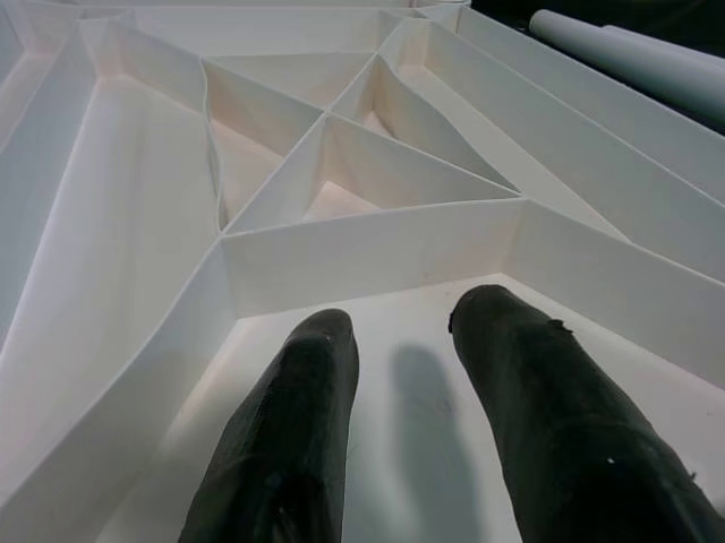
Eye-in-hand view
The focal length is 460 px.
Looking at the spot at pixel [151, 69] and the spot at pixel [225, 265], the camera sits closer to the spot at pixel [225, 265].
